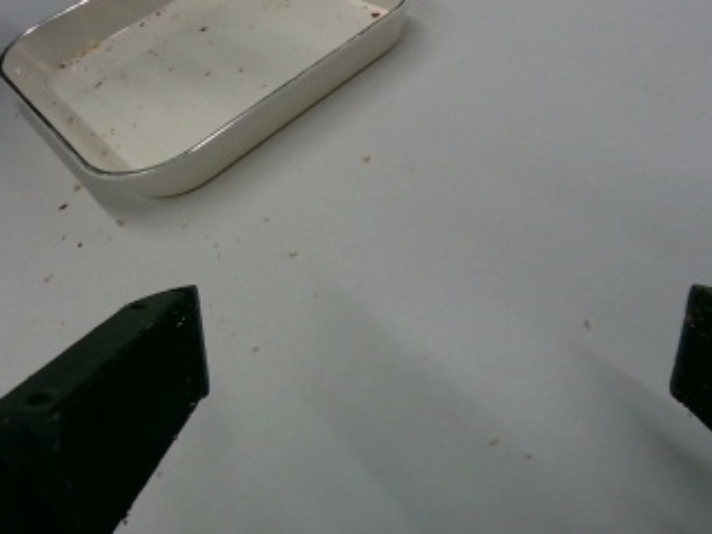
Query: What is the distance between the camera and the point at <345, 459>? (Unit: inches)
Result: 4.5 in
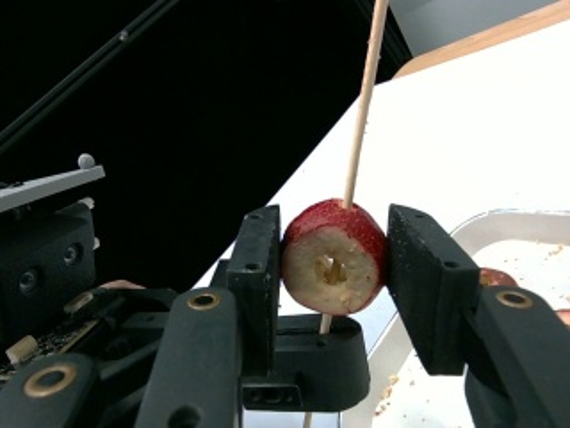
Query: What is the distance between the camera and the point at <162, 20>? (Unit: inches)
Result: 46.4 in
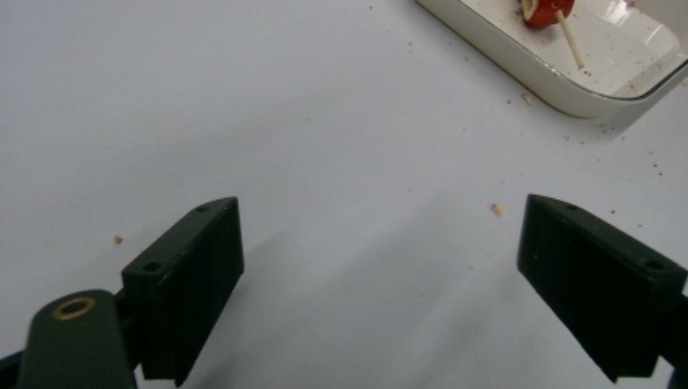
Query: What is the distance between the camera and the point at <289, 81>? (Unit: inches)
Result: 6.2 in
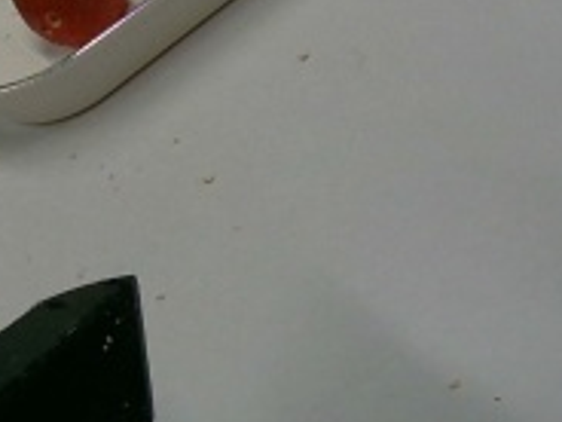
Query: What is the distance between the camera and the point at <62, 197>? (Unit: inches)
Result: 7.1 in
